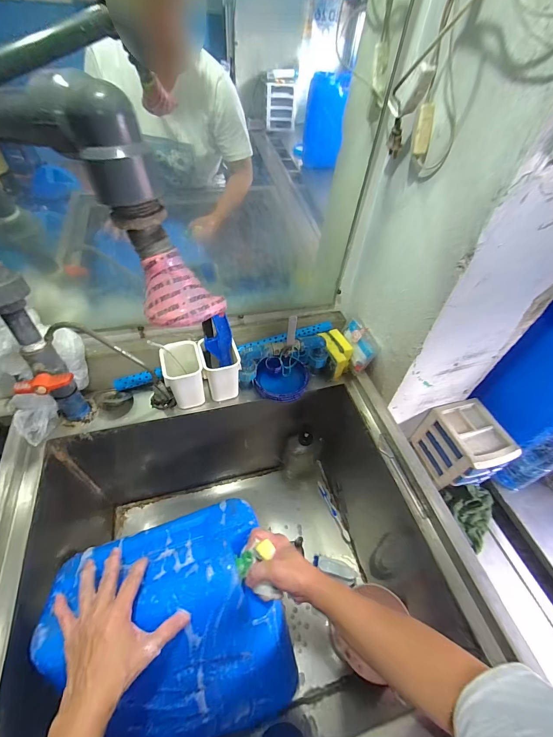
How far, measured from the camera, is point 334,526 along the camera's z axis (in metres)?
0.908

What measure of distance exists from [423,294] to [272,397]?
35.3 cm

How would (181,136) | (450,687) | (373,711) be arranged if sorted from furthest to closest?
1. (181,136)
2. (373,711)
3. (450,687)

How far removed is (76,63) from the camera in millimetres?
974

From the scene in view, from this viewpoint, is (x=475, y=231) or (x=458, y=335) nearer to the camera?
(x=475, y=231)

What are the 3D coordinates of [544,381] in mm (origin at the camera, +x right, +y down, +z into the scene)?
(625, 31, 730)

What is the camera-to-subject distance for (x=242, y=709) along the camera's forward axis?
0.520 meters

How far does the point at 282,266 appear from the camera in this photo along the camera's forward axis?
66.2 cm

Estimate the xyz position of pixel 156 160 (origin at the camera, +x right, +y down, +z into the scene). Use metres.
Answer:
(-0.399, -0.693, 1.090)

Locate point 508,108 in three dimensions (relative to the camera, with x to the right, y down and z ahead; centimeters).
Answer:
(25.8, -28.7, 35.8)

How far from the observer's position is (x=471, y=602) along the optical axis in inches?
18.23

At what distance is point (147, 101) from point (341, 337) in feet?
2.067

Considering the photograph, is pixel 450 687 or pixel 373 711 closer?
pixel 450 687

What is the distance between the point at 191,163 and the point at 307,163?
4.474 feet

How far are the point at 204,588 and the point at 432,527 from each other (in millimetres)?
380

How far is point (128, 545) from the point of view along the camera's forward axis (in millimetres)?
518

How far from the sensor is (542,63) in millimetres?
319

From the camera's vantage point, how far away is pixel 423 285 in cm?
53.6

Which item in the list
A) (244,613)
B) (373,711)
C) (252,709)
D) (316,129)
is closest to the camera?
(244,613)

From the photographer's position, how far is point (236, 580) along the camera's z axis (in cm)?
44.3

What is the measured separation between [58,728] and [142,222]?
0.487 m

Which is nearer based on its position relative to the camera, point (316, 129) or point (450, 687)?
point (450, 687)

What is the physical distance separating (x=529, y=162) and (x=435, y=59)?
7.18 inches
